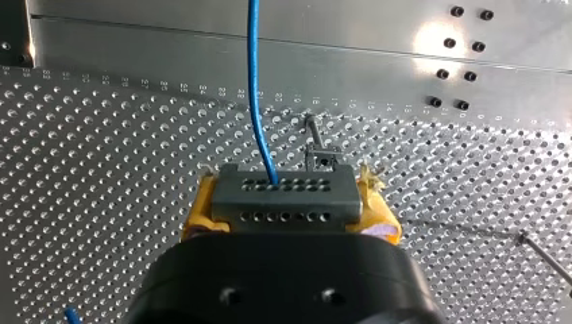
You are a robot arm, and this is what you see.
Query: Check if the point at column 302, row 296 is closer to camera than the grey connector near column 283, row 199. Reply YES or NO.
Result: YES
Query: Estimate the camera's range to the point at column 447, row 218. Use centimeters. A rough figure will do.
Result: In camera coordinates, the point at column 447, row 218 has a depth of 49 centimeters.
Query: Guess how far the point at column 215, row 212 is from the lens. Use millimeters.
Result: Relative to the camera, the point at column 215, row 212 sits at a depth of 117 millimeters.
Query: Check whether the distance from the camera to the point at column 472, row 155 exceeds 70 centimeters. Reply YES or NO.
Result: NO
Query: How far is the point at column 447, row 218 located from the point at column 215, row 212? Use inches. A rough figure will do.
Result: From the point at column 447, row 218 to the point at column 215, row 212 it is 17 inches.
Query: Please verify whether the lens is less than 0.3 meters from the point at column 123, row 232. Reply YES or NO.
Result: NO
